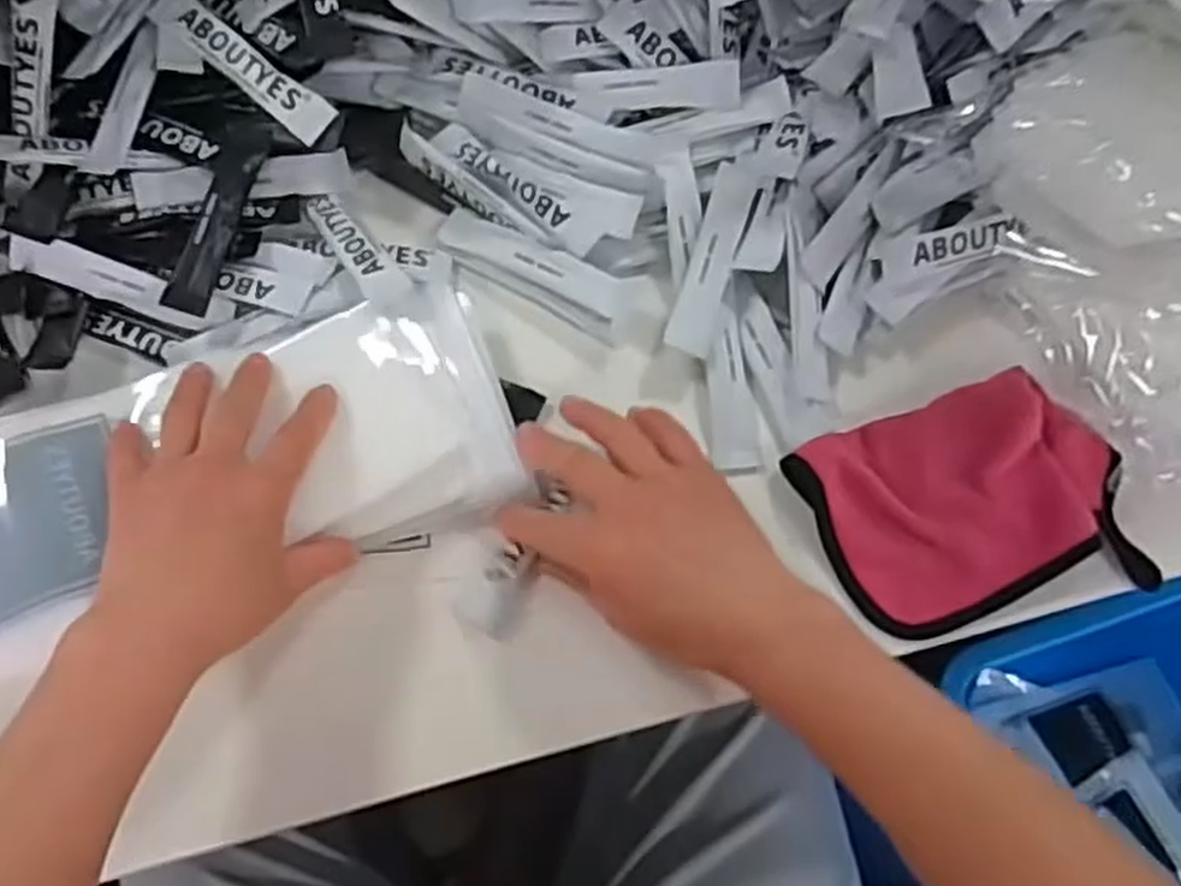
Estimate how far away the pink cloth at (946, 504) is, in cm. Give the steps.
Edges: (828, 562), (1121, 459)
Real size: about 15.4 cm
Apparent size = sqrt((1121 - 828)^2 + (562 - 459)^2) = 311 px
Focal length: about 910 px
Distance from the camera = focal length * real size / apparent size = 910 * 15.4 / 311 = 45.1 cm
